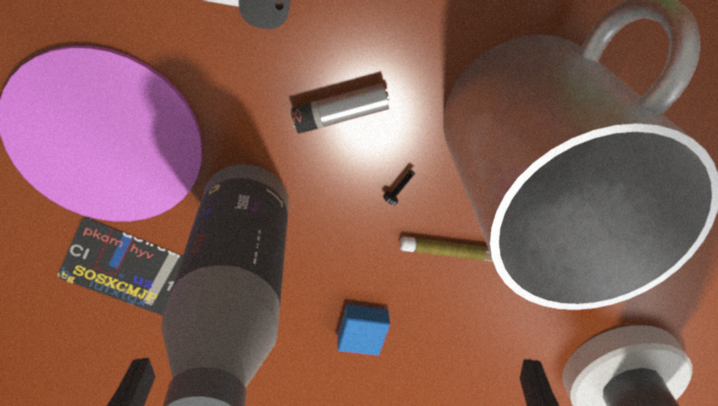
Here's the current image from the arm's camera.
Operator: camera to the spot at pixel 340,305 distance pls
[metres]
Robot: Maybe 0.380 m.
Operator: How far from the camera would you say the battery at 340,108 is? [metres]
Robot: Looks like 0.285 m.
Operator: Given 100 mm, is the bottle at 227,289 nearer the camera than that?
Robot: No
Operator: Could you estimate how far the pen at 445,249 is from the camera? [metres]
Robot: It's 0.347 m away.
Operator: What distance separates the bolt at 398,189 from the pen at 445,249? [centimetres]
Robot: Looks like 5.4 cm.
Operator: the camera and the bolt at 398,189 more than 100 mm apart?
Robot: Yes
